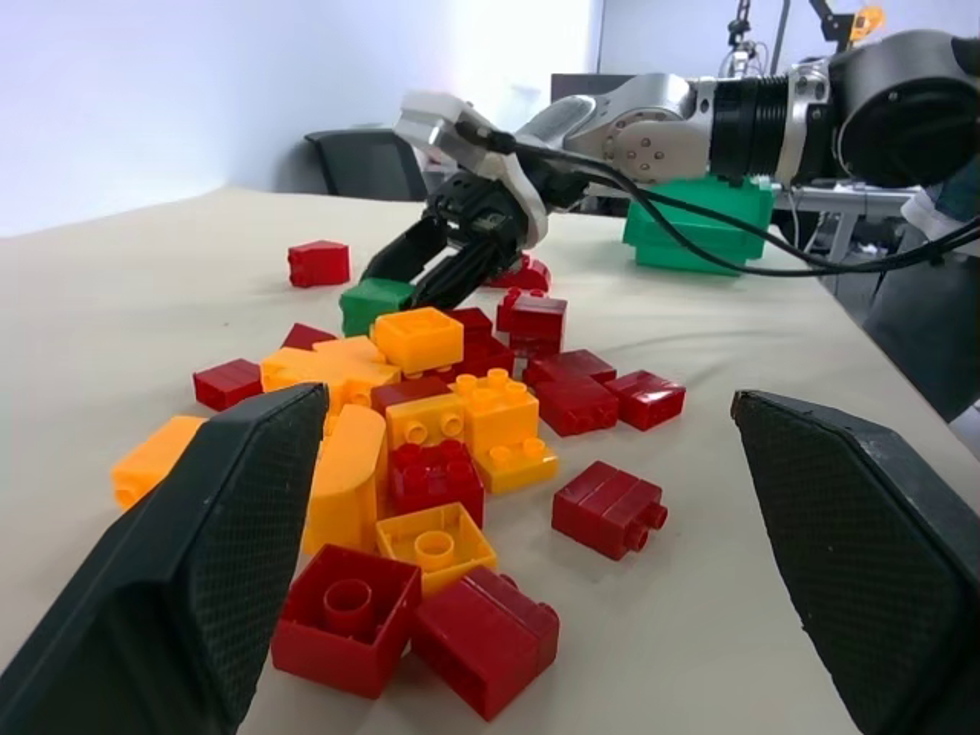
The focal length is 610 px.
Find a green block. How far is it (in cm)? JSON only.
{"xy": [372, 299], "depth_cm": 35.9}
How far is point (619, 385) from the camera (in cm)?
31.6
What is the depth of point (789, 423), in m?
0.085
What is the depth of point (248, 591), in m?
0.071
